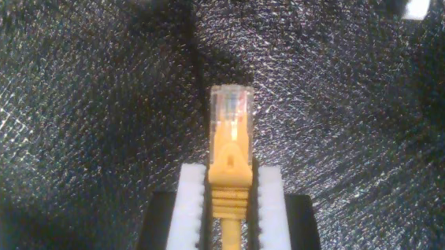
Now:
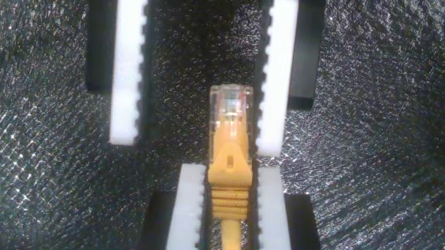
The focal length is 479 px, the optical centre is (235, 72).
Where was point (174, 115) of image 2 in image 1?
[179, 77]
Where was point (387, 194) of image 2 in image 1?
[382, 150]
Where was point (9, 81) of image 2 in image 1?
[16, 45]
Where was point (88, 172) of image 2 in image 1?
[96, 133]
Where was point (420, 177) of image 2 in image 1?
[413, 134]
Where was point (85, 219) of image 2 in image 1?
[94, 178]
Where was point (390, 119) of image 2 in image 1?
[385, 80]
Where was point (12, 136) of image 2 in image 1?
[20, 99]
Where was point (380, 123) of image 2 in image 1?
[375, 84]
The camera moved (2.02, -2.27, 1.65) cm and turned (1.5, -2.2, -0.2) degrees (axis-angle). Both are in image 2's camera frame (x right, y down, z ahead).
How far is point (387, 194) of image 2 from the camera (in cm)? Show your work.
Same point in image 1: (382, 150)
Lens distortion: small
Corrected for the turn = (382, 150) rotated by (-1.5, 2.2, 0.2) degrees = (403, 165)
Shift in y = 165 − 194 = -29 px
Pixels from centre = 165 − 72 = 93 px
Depth = (focal length × move down − pixels from centre × move ahead) ÷ shift = (479 × (-2.27) − 93 × 1.65) ÷ (-29) = (-1087.33 − 153.45) ÷ (-29) = -1240.78 ÷ (-29) = 42.8 cm
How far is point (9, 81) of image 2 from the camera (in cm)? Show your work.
Same point in image 1: (16, 45)
Lens distortion: small
Corrected for the turn = (16, 45) rotated by (-1.5, 2.2, 0.2) degrees = (38, 57)
Shift in x = 38 − 9 = 29 px
Pixels from centre = 38 − 235 = -197 px
Depth = (focal length × move right − pixels from centre × move ahead) ÷ shift = (479 × 2.02 − (-197) × 1.65) ÷ 29 = (967.58 − (-325.05)) ÷ 29 = 1292.63 ÷ 29 = 44.6 cm
